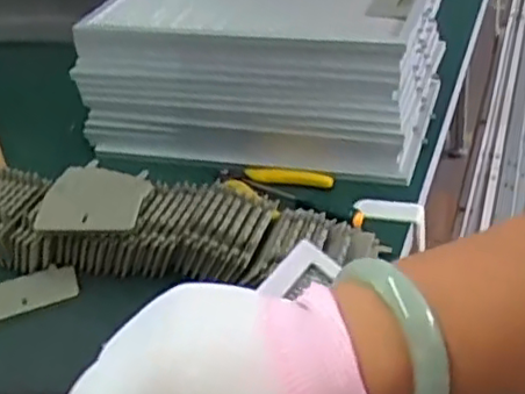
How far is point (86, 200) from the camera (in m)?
0.63
